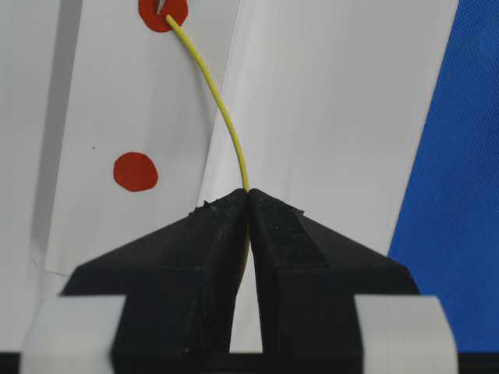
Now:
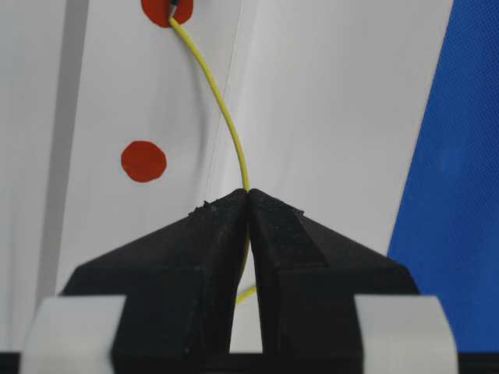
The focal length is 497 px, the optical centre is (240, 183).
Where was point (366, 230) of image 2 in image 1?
[396, 108]
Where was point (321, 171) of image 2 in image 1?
[351, 38]
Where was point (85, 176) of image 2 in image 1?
[99, 21]
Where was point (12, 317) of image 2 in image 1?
[13, 194]
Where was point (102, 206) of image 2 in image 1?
[116, 56]
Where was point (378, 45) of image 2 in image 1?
out of view
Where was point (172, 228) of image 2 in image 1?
on the gripper
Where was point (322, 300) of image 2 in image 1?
on the gripper
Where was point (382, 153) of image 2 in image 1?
[416, 21]
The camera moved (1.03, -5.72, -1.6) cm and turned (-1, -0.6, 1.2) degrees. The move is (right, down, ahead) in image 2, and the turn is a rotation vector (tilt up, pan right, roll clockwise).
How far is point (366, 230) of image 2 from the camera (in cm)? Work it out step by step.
Same point in image 1: (396, 108)
Lens distortion: small
Corrected for the turn = (396, 108) rotated by (1, 0.6, -1.2) degrees = (400, 96)
Shift in y = 96 − 230 = -134 px
Pixels from centre = 96 − 183 = -87 px
Depth = (focal length × move down − pixels from centre × move ahead) ÷ shift = (497 × (-5.72) − (-87) × (-1.6)) ÷ (-134) = (-2842.84 − 139.2) ÷ (-134) = -2982.04 ÷ (-134) = 22.3 cm
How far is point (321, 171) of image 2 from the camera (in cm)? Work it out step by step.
Same point in image 1: (351, 38)
Lens distortion: small
Corrected for the turn = (351, 38) rotated by (1, 0.6, -1.2) degrees = (354, 26)
Shift in y = 26 − 171 = -145 px
Pixels from centre = 26 − 183 = -157 px
Depth = (focal length × move down − pixels from centre × move ahead) ÷ shift = (497 × (-5.72) − (-157) × (-1.6)) ÷ (-145) = (-2842.84 − 251.2) ÷ (-145) = -3094.04 ÷ (-145) = 21.3 cm
